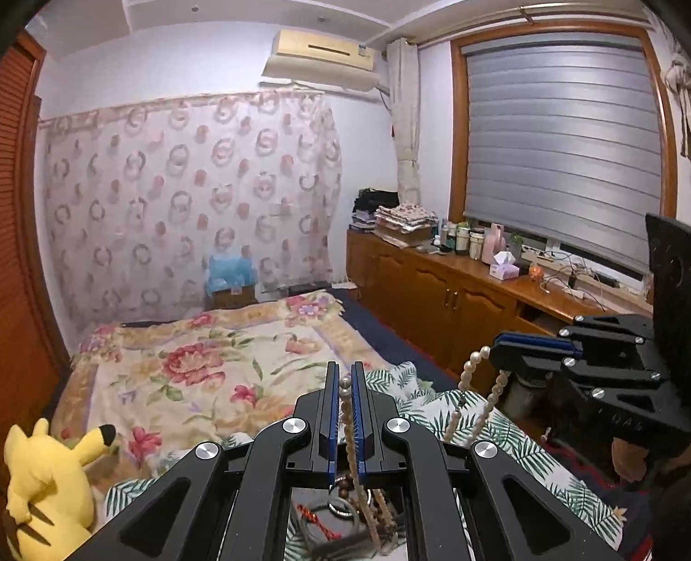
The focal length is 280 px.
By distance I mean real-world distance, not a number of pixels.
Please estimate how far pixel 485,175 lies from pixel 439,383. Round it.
Just about 146 centimeters.
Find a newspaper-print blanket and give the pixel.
I can't tell, because I don't see any newspaper-print blanket.
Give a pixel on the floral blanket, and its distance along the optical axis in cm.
209,378, 90 centimeters
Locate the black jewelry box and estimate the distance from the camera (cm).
341,522, 25 centimeters
